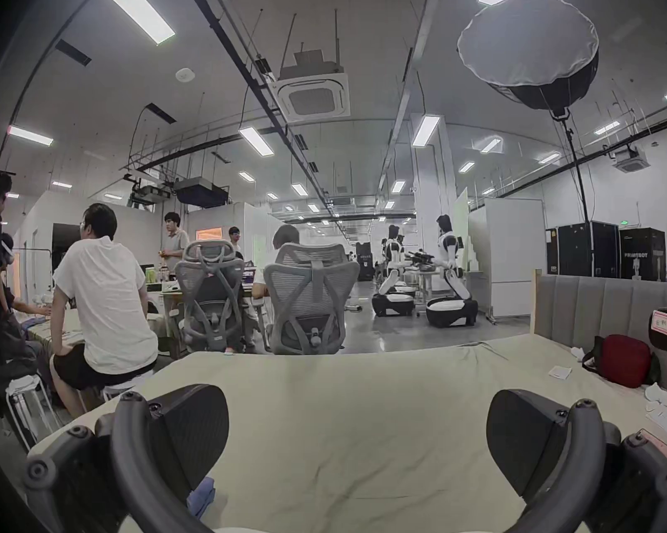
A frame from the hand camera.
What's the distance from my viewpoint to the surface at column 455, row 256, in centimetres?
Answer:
That's 287.5 cm.
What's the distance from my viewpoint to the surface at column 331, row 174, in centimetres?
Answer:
That's 823.3 cm.
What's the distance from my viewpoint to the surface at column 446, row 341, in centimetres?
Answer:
That's 233.1 cm.
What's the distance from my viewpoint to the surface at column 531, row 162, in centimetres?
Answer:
That's 574.3 cm.
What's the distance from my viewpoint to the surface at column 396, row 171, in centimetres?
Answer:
That's 703.9 cm.
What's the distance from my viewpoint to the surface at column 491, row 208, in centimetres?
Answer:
That's 272.5 cm.
